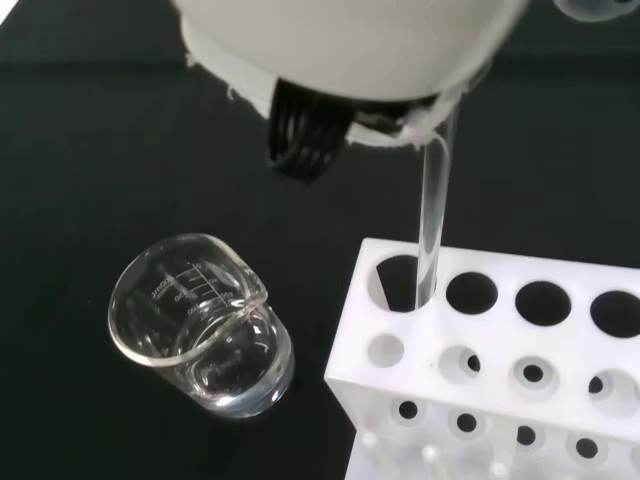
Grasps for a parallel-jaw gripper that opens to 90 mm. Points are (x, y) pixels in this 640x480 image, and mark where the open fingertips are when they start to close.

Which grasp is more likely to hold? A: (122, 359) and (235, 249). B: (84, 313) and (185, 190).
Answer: A

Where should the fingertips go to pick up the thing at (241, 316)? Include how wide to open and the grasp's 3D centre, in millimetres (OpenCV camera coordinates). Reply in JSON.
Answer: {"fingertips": [[130, 387], [264, 260]], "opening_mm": 90, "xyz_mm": [-62, 41, 310]}

